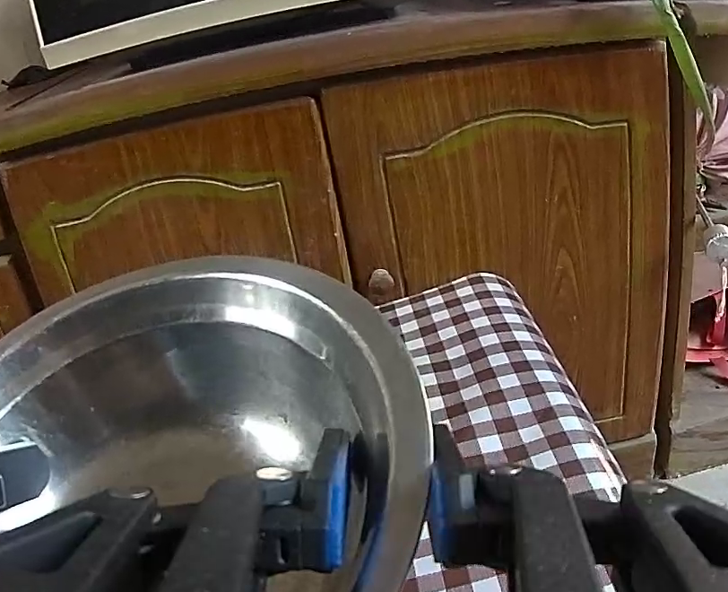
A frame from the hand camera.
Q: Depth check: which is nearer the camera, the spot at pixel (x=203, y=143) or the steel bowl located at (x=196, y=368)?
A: The steel bowl located at (x=196, y=368)
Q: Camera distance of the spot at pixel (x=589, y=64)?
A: Approximately 62.5 cm
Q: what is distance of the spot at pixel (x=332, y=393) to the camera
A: Approximately 16.4 cm
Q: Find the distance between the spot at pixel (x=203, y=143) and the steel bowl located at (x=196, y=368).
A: Approximately 51.0 cm
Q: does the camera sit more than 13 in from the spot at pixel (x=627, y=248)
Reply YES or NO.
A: YES
